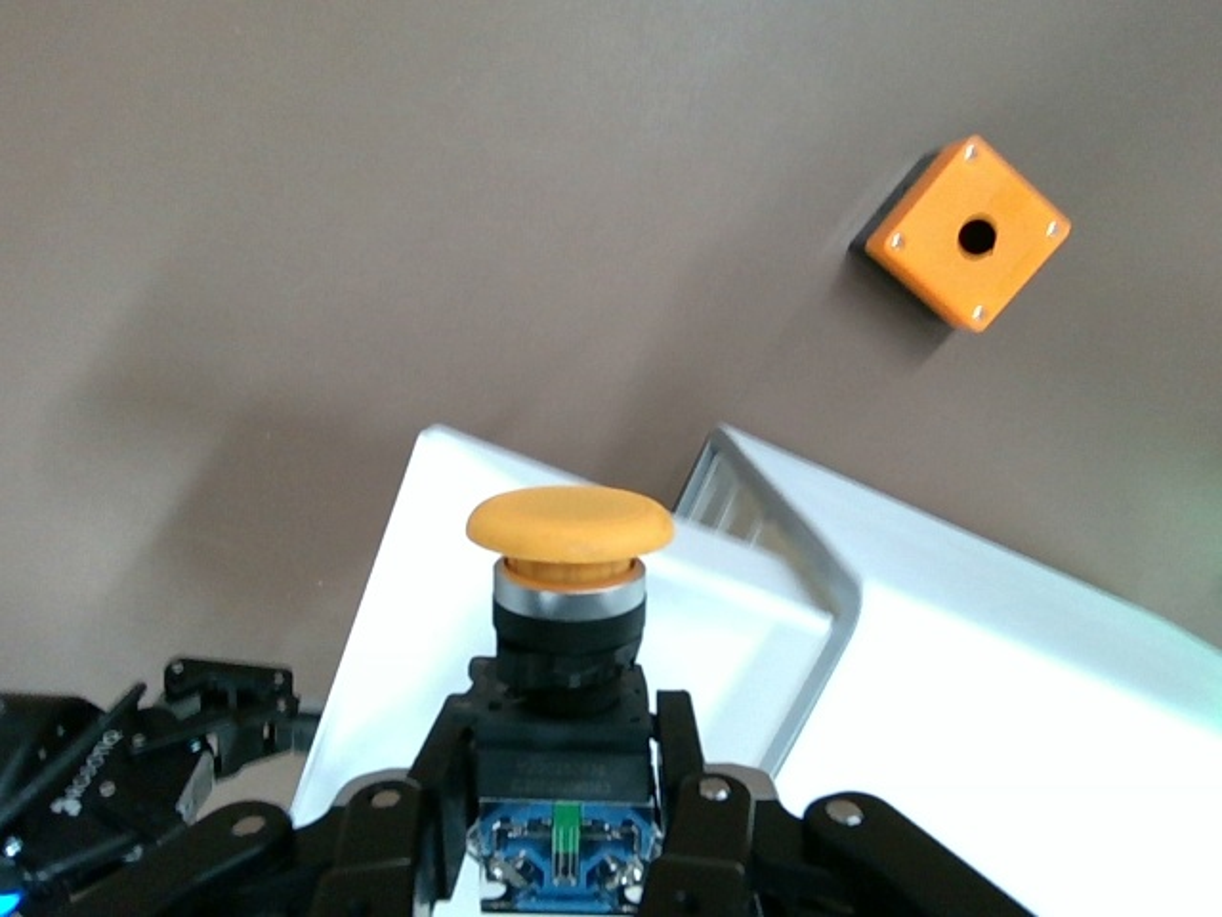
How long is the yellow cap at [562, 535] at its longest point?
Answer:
close to 1.5 inches
